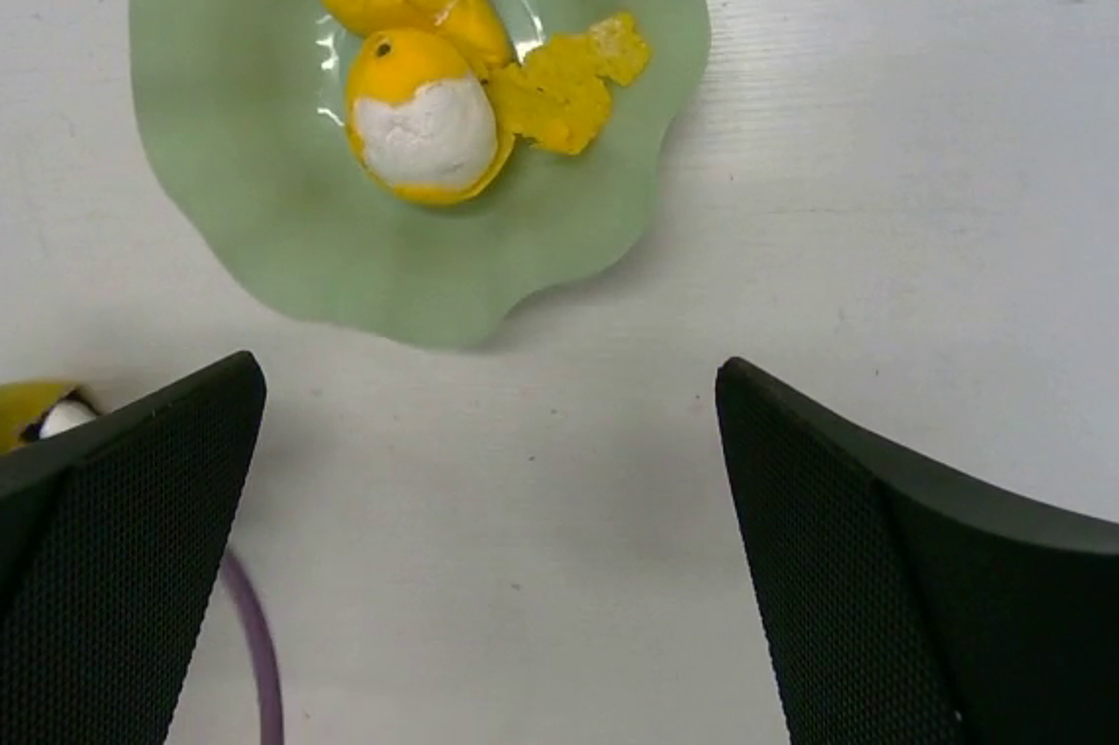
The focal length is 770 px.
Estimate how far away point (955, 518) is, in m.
0.074
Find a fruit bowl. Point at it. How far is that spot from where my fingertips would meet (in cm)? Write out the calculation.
Where the fingertips would meet: pixel (487, 372), depth: about 14.9 cm
Fruit bowl: pixel (242, 59), depth: about 32.9 cm
Forward = object depth - fingertip depth = 32.9 - 14.9 = 18.0 cm
Right of the fingertips: about -11.4 cm
Down from the fingertips: about -11.4 cm
Total distance = sqrt(forward^2 + right^2 + down^2) = sqrt(18.0^2 + (-11.4)^2 + (-11.4)^2) = 24.2 cm
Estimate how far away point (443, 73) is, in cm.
28.7
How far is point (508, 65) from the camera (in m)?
0.317
